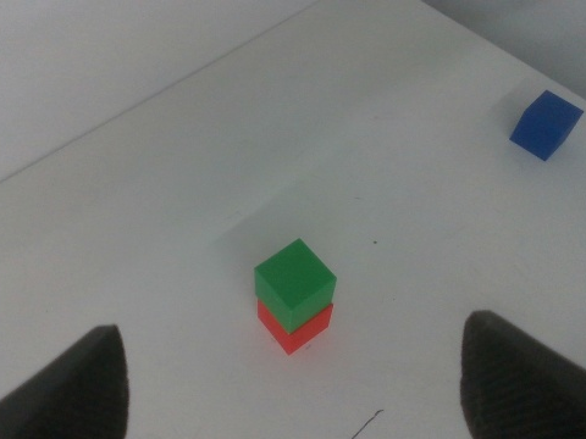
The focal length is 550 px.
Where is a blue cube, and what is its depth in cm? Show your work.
Position in the image: (545, 124)
Edges: (527, 151), (562, 99)
Span in the image = sqrt((562 - 527)**2 + (151 - 99)**2) = 63 px
True span ~ 7.1 cm
Distance = focal length * true span / span in the image = 550 * 7.1 / 63 = 62.0 cm
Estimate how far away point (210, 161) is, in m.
0.68
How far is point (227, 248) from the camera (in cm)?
61.0
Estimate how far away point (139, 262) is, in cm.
59.9
